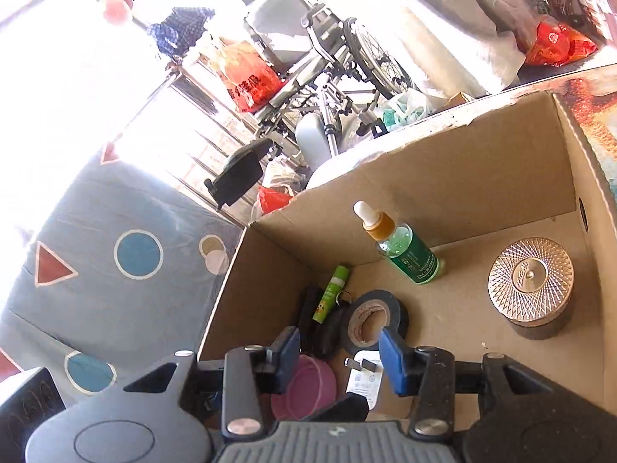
Assuming identical actual sizes, which would cover fewer pixels: the gold-lidded jar seen at 532,275 or the green tube seen at 341,273?
A. the green tube B. the gold-lidded jar
A
With x growing to the right, is centre_x minus the gold-lidded jar seen at 532,275's x less than zero?
A. no B. yes
B
If the green dropper bottle seen at 398,242 is going to bump into the gold-lidded jar seen at 532,275 by moving sideways, it has to move which way in the picture, right or left?
A. left B. right
B
